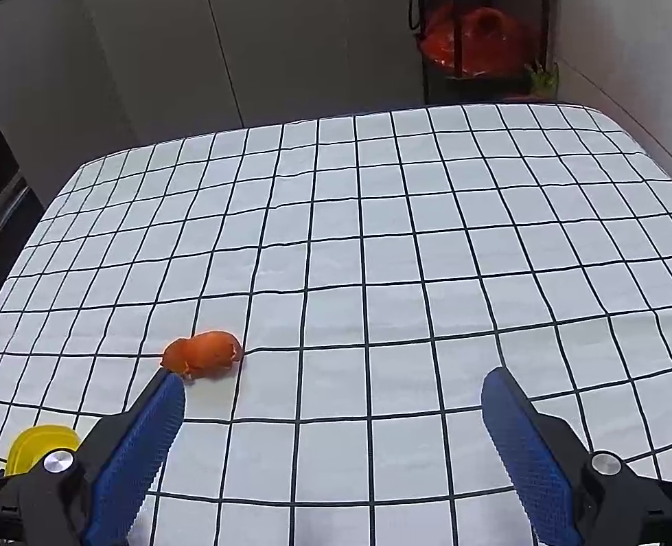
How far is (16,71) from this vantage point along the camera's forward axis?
636 millimetres

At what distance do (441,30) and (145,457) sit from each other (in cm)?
90.0

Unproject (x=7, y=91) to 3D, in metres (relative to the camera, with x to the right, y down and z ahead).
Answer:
(-0.686, -0.381, 0.623)

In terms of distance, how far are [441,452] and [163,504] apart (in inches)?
6.00

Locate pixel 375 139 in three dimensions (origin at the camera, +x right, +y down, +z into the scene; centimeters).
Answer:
(3.9, -13.3, 40.8)

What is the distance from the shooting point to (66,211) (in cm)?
42.1

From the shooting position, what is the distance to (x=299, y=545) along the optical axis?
17.3cm

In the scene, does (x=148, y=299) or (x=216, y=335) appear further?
(x=148, y=299)

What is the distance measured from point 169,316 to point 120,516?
0.764 feet

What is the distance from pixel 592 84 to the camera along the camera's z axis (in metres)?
0.565

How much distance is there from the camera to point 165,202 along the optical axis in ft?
1.281

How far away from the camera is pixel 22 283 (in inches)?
13.53

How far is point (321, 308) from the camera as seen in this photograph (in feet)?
0.900

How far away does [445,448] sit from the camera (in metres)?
0.199

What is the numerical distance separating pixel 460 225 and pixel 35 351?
1.178 ft

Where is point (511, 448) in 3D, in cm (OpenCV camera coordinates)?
(4.3, 4.3, 9.1)

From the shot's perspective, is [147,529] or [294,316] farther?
[294,316]

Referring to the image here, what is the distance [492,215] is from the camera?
1.029ft

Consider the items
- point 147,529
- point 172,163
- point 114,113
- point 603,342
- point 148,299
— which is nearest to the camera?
point 147,529

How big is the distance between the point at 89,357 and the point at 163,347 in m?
0.065

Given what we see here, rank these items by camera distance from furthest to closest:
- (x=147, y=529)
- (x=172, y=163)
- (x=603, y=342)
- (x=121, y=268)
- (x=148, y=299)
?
(x=172, y=163)
(x=121, y=268)
(x=148, y=299)
(x=603, y=342)
(x=147, y=529)

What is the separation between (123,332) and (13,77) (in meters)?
0.784

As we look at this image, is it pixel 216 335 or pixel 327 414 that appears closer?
pixel 327 414
